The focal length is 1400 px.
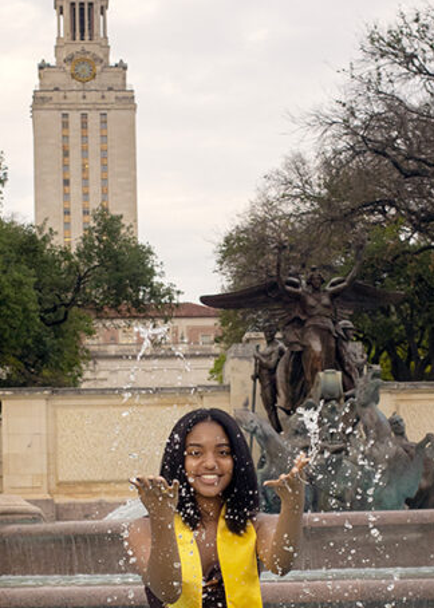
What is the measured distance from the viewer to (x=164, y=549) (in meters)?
3.98

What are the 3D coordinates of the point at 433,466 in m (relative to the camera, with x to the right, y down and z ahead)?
(3.03, 2.27, 19.43)

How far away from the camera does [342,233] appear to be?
127ft

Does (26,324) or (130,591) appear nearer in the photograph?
(130,591)

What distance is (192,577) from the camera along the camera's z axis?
13.4ft

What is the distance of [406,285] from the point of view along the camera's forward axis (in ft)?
145

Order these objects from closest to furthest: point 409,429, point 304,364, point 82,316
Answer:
point 304,364, point 409,429, point 82,316

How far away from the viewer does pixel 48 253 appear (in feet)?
158

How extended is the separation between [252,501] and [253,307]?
19.4 m

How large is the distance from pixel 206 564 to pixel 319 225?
3454 centimetres

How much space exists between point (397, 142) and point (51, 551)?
2351cm

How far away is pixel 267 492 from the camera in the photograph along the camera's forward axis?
2009cm

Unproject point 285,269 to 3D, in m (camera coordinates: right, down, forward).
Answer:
(1.89, -0.93, 38.62)

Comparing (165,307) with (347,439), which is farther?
(165,307)

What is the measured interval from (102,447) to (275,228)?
43.7 feet

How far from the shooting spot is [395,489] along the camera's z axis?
62.9 ft

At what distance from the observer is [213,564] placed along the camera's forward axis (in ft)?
13.8

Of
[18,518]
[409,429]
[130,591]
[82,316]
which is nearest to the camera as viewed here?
[130,591]

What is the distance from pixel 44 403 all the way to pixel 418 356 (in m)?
23.6

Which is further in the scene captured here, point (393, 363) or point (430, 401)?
point (393, 363)

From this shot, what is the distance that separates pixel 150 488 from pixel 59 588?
7713 mm

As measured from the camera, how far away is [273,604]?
35.0 feet

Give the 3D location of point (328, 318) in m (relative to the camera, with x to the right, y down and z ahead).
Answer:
(1.76, 0.22, 22.12)
